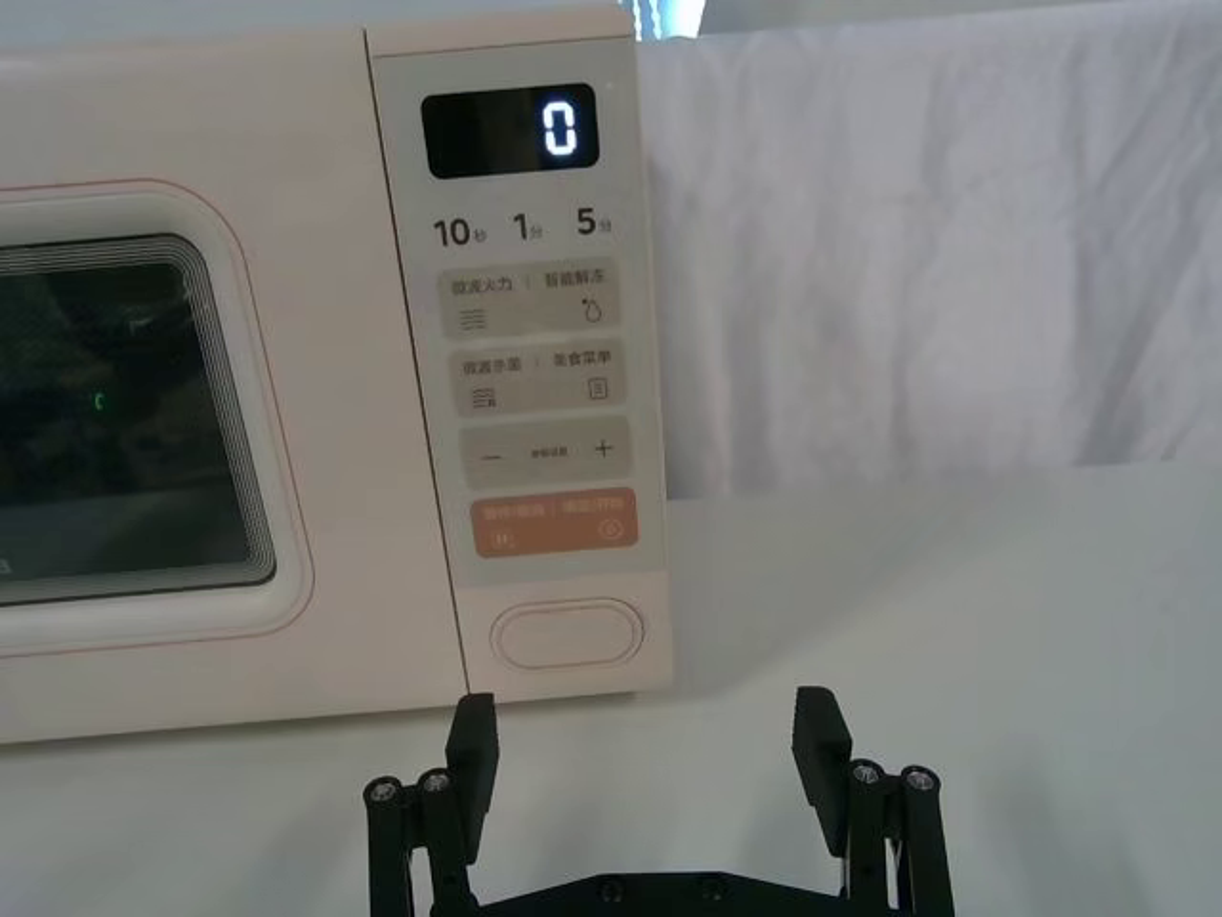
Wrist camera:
Operator: So how long's the button @ (566, 633)? Report lengths in centimeters.
Robot: 5.7
Operator: What's the camera depth reading for the control panel @ (527, 363)? Report lengths in centimeters.
Robot: 24.9
Operator: How far off is the control panel @ (527, 363) from the button @ (566, 633)? Report lengths in centimeters.
Robot: 10.3
